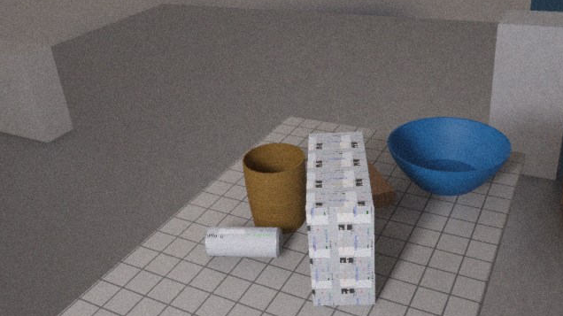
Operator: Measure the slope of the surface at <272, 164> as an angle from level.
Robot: Around 89°
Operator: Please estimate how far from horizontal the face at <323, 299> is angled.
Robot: Around 90°
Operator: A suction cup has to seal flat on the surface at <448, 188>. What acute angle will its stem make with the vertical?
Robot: Around 55°
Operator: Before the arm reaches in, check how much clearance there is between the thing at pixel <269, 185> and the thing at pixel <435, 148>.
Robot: Around 189 millimetres
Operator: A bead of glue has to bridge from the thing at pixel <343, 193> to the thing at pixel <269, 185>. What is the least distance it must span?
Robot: Around 11 millimetres
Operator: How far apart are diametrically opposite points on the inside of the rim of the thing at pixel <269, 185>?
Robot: Around 111 millimetres
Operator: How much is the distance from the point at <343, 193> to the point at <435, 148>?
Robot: Around 491 millimetres
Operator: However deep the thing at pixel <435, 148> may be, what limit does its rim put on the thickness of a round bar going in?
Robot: Around 234 millimetres
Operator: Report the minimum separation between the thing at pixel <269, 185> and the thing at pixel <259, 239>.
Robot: Around 25 millimetres
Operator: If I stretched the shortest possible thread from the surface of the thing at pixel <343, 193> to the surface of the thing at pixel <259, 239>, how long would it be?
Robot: Around 56 millimetres
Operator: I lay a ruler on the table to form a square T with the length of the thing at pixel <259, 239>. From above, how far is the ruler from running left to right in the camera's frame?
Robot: Around 79°
